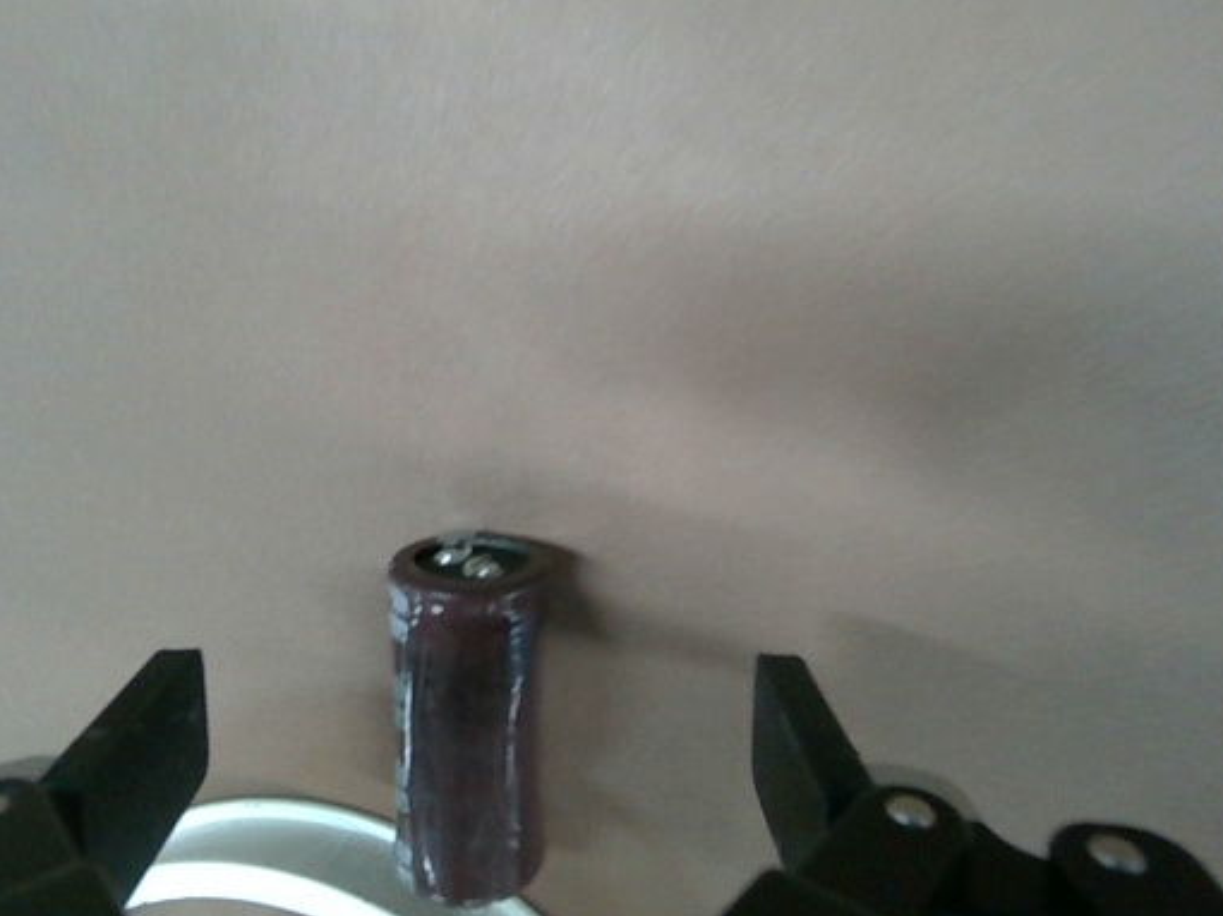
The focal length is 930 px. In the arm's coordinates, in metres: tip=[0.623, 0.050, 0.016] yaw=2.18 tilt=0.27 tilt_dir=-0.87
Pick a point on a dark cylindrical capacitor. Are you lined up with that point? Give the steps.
Dark cylindrical capacitor: pixel (468, 593)
Where the gripper would land: (479, 704)
Gap right in the image ~ 0.000 m
Gap up in the image ~ 0.021 m
Image right, in the arm's axes = (cos(yaw), sin(yaw)) = (cos(2.18), sin(2.18)) = (-0.572, 0.820)
Image up, in the arm's axes = (-sin(yaw), cos(yaw)) = (-0.820, -0.572)
Move = gap right * image right + gap up * image up = 0.000 * (-0.572, 0.820) + 0.021 * (-0.820, -0.572) = (-0.017, -0.012) m
New position = tip + move = (0.623, 0.050) + (-0.017, -0.012) = (0.606, 0.038) m
Distance to move = sqrt((-0.017)**2 + (-0.012)**2) = 0.021 m
Lined up (within 0.02 m)? 0.021 >= 0.02, so no
